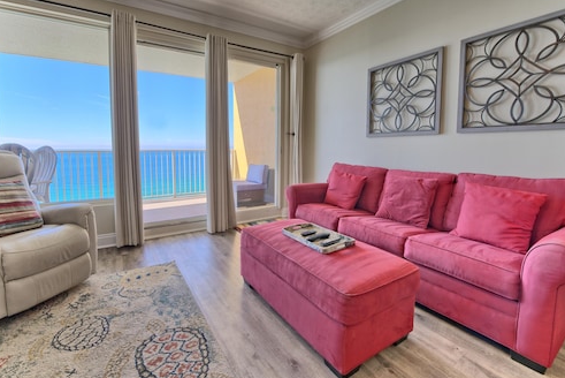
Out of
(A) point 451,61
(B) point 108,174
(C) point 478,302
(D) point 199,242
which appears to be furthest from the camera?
(B) point 108,174

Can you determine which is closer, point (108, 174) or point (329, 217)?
point (329, 217)

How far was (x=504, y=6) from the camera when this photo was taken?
218 cm

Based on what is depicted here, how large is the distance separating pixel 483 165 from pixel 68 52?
17.5 ft

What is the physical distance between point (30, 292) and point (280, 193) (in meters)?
3.10

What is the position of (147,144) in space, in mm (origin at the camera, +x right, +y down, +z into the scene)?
(-2533, -840, 4924)

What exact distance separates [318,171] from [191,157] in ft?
8.95

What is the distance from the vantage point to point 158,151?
200 inches

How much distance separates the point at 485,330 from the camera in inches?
65.0

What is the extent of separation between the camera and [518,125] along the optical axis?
218cm

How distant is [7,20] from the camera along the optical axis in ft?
9.03

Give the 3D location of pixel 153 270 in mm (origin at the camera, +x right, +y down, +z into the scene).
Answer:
(-1143, 703, 2394)

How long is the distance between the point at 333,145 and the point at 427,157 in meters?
1.29

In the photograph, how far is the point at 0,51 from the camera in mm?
3499

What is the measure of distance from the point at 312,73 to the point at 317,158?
4.18ft

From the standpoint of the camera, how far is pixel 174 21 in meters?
2.99

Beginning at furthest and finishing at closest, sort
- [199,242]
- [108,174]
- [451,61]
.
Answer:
[108,174] → [199,242] → [451,61]

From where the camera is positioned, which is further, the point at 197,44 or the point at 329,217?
the point at 197,44

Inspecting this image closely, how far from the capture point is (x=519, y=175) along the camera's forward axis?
2.22m

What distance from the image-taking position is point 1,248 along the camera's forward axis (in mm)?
1564

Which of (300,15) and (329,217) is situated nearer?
(329,217)

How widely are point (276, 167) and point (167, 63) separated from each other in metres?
2.60

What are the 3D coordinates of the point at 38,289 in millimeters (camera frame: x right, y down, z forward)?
(-1578, 643, 1710)
